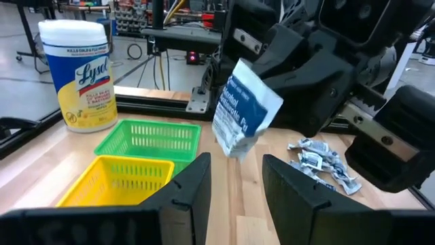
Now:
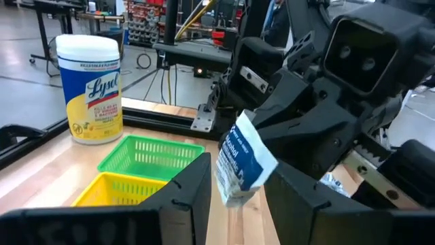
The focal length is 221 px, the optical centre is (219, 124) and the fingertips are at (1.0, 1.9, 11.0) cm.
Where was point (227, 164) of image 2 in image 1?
[227, 116]
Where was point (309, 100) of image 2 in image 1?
[304, 56]
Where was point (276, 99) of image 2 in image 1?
[272, 55]
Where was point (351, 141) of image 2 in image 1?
[347, 92]
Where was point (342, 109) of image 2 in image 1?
[339, 59]
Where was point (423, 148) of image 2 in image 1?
[418, 92]
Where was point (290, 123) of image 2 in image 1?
[286, 76]
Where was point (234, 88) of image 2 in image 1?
[227, 53]
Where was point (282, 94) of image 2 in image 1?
[277, 50]
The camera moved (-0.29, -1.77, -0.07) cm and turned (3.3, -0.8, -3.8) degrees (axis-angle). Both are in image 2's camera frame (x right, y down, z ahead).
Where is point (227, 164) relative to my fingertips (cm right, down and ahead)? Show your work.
Same point in image 1: (227, 116)
Lens distortion: small
With the camera's turn undone = (227, 116) rotated by (-3.3, 0.8, 3.8) degrees = (230, 129)
Parallax in y = 129 - 164 = -35 px
Pixels from centre = 129 - 124 = 5 px
Depth = (focal length * move down - pixels from centre * move ahead) / parallax = (221 * (-1.77) - 5 * (-0.07)) / (-35) = (-391.17 - (-0.35)) / (-35) = -390.82 / (-35) = 11.2 cm
Right of the camera = (x - centre x) * depth / focal length = (227 - 219) * 11.2 / 221 = 0.4 cm
Down from the camera = (y - centre y) * depth / focal length = (164 - 124) * 11.2 / 221 = 2.0 cm
From the fingertips = (right, down, depth) - fingertips = (0.4, 2.0, 11.2) - (1.0, 1.9, 11.0) = (-0.6, 0.1, 0.2) cm
Between the fingers? yes
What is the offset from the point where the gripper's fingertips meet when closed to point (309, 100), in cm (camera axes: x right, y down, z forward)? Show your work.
Same point in image 1: (304, 56)
Lens distortion: small
With the camera's turn undone = (304, 56) rotated by (-3.3, 0.8, 3.8) degrees = (310, 75)
Parallax in y = 75 - 100 = -25 px
Pixels from centre = 75 - 124 = -49 px
Depth = (focal length * move down - pixels from centre * move ahead) / parallax = (221 * (-1.77) - (-49) * (-0.07)) / (-25) = (-391.17 - 3.43) / (-25) = -394.6 / (-25) = 15.8 cm
Right of the camera = (x - centre x) * depth / focal length = (309 - 219) * 15.8 / 221 = 6.4 cm
Down from the camera = (y - centre y) * depth / focal length = (100 - 124) * 15.8 / 221 = -1.7 cm
From the fingertips = (right, down, depth) - fingertips = (6.4, -1.7, 15.8) - (1.0, 1.9, 11.0) = (5.4, -3.6, 4.8) cm
Between the fingers? no
